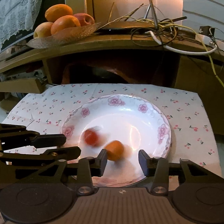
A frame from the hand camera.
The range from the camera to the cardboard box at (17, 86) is sixteen inches.
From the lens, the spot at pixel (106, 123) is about ten inches away.
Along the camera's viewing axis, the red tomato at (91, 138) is eight inches out.
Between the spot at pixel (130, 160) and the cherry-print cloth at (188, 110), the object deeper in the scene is the cherry-print cloth at (188, 110).
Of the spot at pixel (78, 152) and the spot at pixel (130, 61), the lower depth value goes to the spot at pixel (78, 152).
